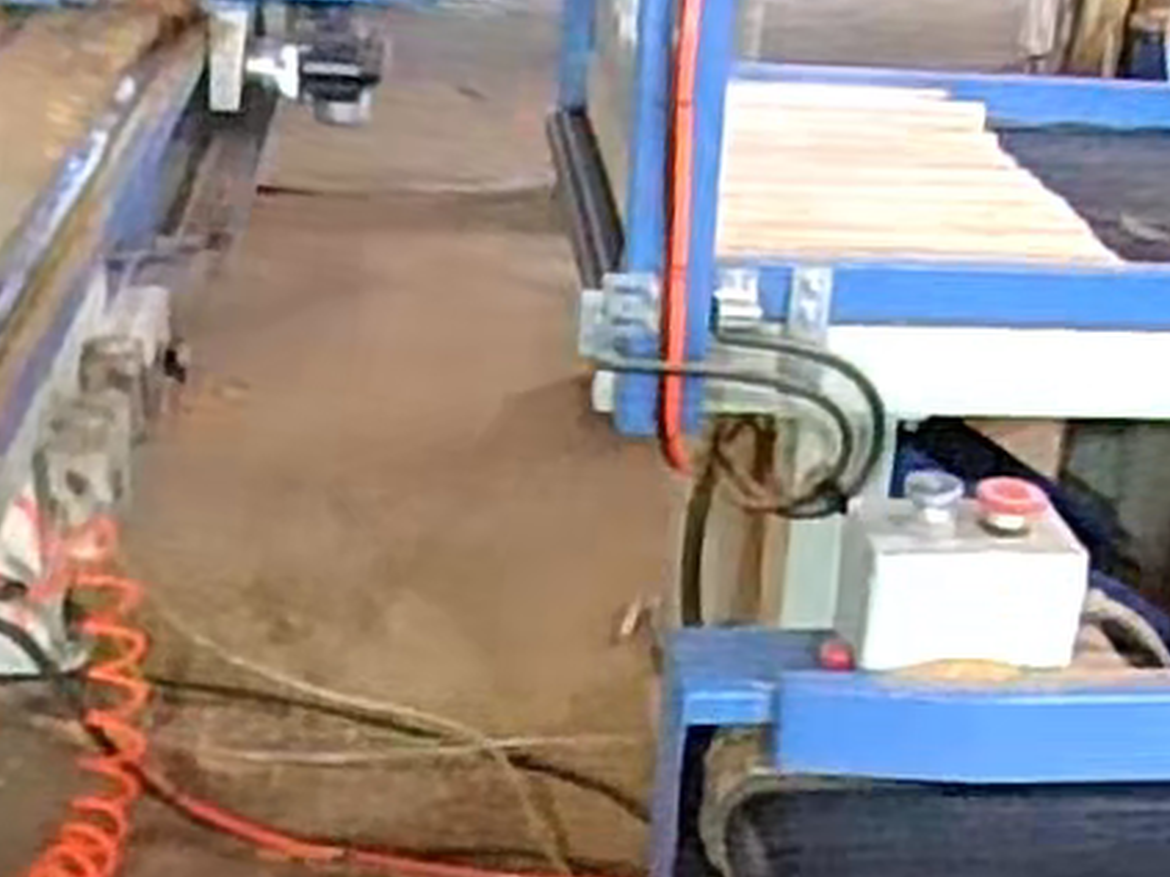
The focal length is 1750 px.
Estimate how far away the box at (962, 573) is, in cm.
101.8
